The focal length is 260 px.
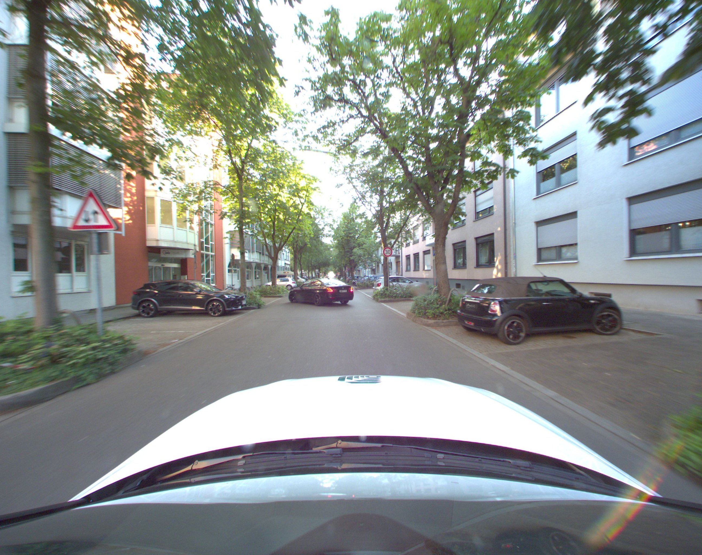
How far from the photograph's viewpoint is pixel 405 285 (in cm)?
1871

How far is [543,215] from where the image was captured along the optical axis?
11588 mm

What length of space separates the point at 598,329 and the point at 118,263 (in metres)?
19.0

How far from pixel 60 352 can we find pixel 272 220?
53.9ft

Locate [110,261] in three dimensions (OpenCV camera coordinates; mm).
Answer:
(-11584, -661, 12423)

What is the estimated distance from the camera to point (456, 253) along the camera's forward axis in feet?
66.4

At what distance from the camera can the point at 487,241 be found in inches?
632

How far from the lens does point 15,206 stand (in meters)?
8.67

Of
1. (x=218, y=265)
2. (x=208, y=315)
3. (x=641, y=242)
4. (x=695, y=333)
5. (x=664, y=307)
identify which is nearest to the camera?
(x=695, y=333)

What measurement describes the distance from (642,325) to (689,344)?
1725 millimetres

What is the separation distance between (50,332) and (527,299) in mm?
8893

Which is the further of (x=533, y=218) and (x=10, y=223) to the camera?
(x=533, y=218)

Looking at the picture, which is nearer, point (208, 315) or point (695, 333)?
point (695, 333)

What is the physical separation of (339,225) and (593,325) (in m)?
29.6

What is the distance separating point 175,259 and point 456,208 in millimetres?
20067

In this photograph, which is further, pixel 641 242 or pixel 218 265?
pixel 218 265

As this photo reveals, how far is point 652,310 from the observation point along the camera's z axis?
307 inches

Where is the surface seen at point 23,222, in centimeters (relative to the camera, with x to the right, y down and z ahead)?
(-1103, -173, 870)

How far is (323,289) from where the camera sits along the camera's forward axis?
44.5 feet

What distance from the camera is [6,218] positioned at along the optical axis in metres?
8.44

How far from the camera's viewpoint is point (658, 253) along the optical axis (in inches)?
302

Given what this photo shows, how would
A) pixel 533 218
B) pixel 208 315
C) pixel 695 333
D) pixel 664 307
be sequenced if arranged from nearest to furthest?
1. pixel 695 333
2. pixel 664 307
3. pixel 208 315
4. pixel 533 218

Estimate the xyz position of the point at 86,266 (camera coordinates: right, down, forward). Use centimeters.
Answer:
(-1155, -39, 1128)
